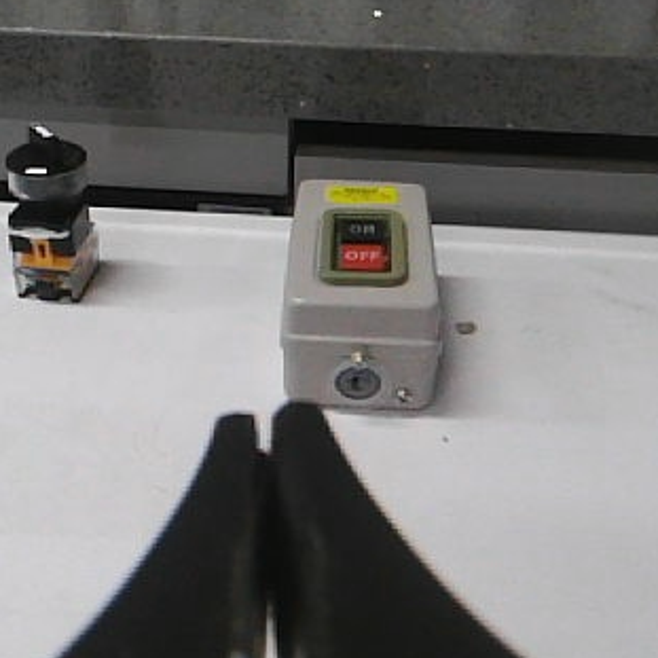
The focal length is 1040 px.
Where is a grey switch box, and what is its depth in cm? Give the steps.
Position in the image: (362, 297)
Endpoints: (287, 291), (439, 297)
Size in the image = sqrt((439 - 287)**2 + (297 - 291)**2) = 152 px
True size ~ 5.6 cm
Depth = focal length * true size / size in the image = 1040 * 5.6 / 152 = 38.3 cm
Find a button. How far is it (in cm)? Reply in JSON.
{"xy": [358, 254], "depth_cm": 40.2}
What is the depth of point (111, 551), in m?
0.340
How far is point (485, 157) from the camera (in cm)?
52.1
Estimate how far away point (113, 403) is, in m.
0.407
